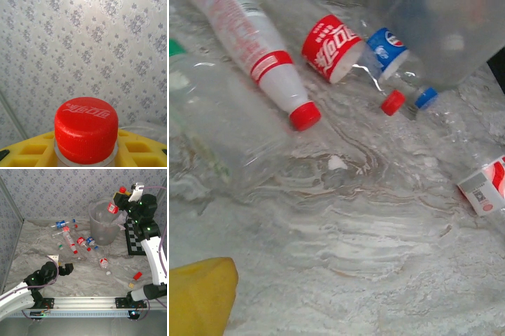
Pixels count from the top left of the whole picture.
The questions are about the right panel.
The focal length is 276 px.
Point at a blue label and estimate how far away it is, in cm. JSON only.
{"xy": [386, 47], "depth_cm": 34.3}
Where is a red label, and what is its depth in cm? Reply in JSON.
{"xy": [331, 45], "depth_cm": 30.0}
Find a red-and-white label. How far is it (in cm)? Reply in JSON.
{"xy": [494, 183], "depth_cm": 30.9}
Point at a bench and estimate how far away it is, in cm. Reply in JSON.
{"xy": [372, 266], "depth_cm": 26.0}
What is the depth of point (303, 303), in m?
0.220
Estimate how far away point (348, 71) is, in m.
0.337
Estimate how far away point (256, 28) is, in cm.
26.4
